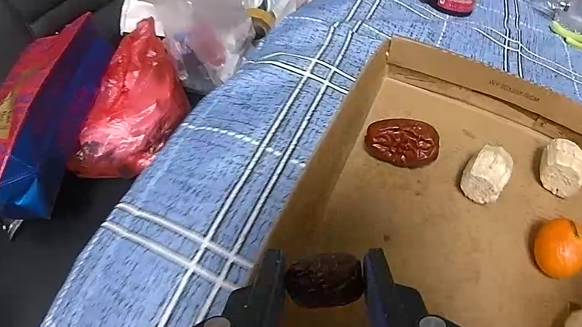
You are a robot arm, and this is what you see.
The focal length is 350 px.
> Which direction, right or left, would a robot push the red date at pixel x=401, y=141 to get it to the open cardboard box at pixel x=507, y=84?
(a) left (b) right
(b)
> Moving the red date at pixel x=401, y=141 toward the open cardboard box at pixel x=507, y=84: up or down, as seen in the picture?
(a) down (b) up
(b)
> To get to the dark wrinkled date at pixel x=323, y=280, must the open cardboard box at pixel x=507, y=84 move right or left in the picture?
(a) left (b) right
(a)
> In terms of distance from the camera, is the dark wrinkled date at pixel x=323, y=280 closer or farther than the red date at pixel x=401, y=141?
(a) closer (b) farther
(a)
